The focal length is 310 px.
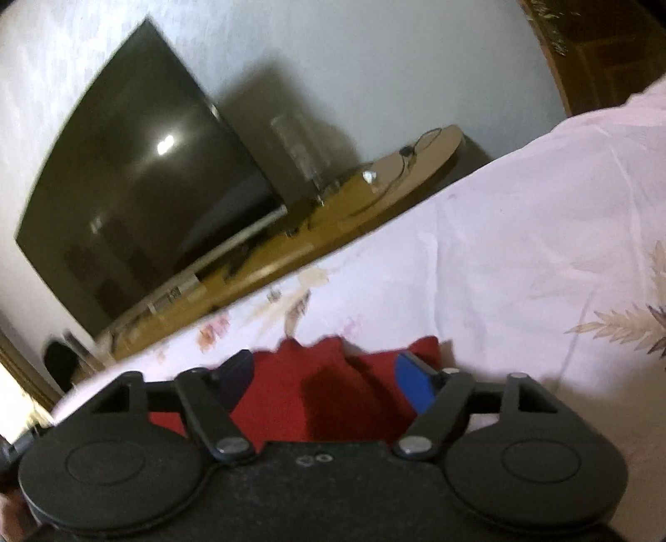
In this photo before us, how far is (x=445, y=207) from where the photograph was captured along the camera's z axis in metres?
0.28

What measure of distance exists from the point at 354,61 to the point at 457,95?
326 mm

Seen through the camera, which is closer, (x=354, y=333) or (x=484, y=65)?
(x=354, y=333)

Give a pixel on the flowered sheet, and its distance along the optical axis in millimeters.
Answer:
(541,250), 167 millimeters

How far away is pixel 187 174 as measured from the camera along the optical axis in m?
0.73

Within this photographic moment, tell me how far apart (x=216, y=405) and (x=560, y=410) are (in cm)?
9.1

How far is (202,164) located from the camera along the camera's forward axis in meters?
0.71

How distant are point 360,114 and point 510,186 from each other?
2.422ft

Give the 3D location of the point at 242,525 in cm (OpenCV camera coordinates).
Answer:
(-1.3, 3.7, 3.7)

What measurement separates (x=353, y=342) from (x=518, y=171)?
8.82 inches

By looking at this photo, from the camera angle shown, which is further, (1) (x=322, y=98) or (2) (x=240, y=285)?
(1) (x=322, y=98)

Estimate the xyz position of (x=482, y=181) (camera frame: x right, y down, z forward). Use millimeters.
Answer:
(158, -103, 272)

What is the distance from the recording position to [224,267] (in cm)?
89.4

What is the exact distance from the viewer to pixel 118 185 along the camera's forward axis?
29.62 inches

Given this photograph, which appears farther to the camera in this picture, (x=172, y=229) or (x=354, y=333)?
(x=172, y=229)

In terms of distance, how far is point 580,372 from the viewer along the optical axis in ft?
0.34

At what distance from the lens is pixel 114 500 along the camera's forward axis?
0.04 meters

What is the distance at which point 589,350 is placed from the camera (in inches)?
4.15
